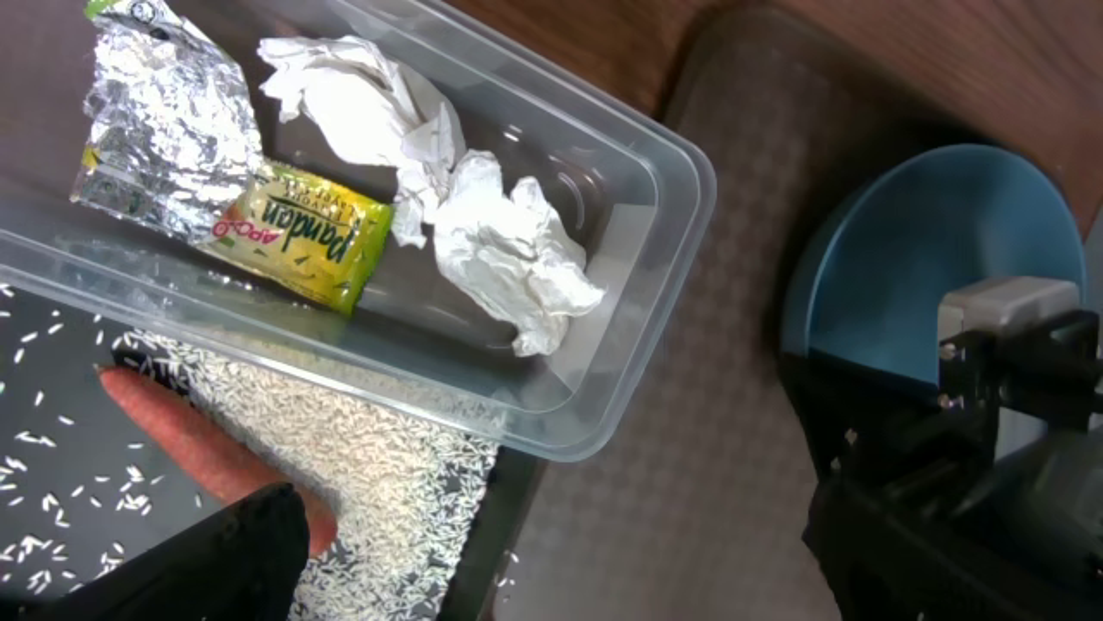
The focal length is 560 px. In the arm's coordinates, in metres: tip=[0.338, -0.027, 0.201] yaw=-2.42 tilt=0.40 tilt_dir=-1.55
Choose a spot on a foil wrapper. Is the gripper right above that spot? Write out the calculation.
Foil wrapper: pixel (169, 163)
Where the gripper would land: (450, 316)
Offset right in the image ≈ -0.119 m
Offset up in the image ≈ 0.072 m
Image right, in the arm's axes = (cos(yaw), sin(yaw)) = (cos(-2.42), sin(-2.42)) = (-0.751, -0.661)
Image up, in the arm's axes = (-sin(yaw), cos(yaw)) = (0.661, -0.751)
Move = offset right · image right + offset up · image up = -0.119 · (-0.751, -0.661) + 0.072 · (0.661, -0.751) = (0.137, 0.025) m
New position = tip + move = (0.338, -0.027) + (0.137, 0.025) = (0.475, -0.002) m
Distance to move = √(0.137² + 0.025²) = 0.139 m
Lined up (within 0.02 m)? 0.139 ≥ 0.02, so no
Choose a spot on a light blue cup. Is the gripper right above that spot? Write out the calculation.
Light blue cup: pixel (959, 221)
Where the gripper would land: (450, 316)
Offset right in the image ≈ 0.309 m
Offset up in the image ≈ 0.053 m
Image right, in the arm's axes = (cos(yaw), sin(yaw)) = (cos(-2.42), sin(-2.42)) = (-0.751, -0.661)
Image up, in the arm's axes = (-sin(yaw), cos(yaw)) = (0.661, -0.751)
Move = offset right · image right + offset up · image up = 0.309 · (-0.751, -0.661) + 0.053 · (0.661, -0.751) = (-0.197, -0.244) m
New position = tip + move = (0.338, -0.027) + (-0.197, -0.244) = (0.141, -0.271) m
Distance to move = √((-0.197)² + (-0.244)²) = 0.314 m
Lined up (within 0.02 m)? 0.314 ≥ 0.02, so no
